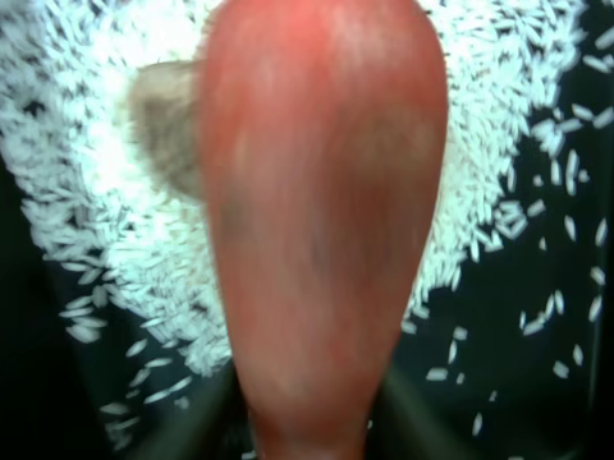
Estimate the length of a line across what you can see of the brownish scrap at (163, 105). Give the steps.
True size ≈ 3.1 cm
Endpoints: (162, 62), (165, 184)
Size in the image = √((165 - 162)² + (184 - 62)²) = 122 px
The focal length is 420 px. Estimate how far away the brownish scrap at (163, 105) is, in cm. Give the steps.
Distance = focal length × true size / size in the image = 420 × 3.1 / 122 = 10.7 cm
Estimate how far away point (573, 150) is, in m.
0.12
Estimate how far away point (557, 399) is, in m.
0.14
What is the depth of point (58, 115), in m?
0.11
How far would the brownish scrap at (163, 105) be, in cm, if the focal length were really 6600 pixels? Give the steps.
Distance = focal length × true size / size in the image = 6600 × 3.1 / 122 = 167.7 cm
